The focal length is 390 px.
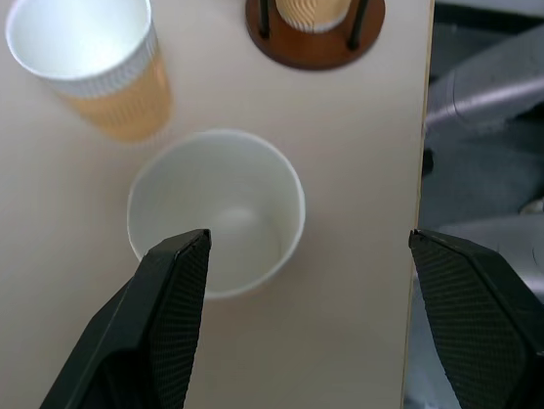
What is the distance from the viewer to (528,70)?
41.3cm

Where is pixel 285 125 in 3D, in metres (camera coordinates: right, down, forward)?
(0.009, -0.054, 0.266)

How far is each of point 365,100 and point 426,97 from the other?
4.3 centimetres

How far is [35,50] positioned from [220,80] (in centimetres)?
11.7

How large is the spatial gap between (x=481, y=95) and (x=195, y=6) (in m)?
0.343

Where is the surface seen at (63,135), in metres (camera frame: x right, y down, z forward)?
(-0.145, -0.048, 0.266)

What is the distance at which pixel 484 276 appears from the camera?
0.072 m

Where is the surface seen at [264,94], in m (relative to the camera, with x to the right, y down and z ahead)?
(-0.005, -0.077, 0.273)

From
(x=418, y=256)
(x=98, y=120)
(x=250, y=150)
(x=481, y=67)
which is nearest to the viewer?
(x=418, y=256)

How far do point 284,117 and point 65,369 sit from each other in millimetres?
228

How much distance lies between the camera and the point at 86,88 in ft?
0.629

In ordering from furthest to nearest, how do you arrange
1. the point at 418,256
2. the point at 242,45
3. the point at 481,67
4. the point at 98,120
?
the point at 481,67 → the point at 242,45 → the point at 98,120 → the point at 418,256

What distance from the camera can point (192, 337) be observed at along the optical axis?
0.274 ft

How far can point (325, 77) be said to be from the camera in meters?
0.275

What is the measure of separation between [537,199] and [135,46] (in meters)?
1.046

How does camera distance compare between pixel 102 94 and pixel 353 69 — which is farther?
pixel 353 69

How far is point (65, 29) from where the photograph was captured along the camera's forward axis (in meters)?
0.216

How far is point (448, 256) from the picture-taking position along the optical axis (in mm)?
84

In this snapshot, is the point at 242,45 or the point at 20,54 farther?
the point at 242,45

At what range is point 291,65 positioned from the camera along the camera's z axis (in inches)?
10.81

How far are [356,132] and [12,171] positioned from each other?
23.7 centimetres

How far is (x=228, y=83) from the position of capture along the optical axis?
0.276 metres

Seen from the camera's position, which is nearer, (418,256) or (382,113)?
(418,256)
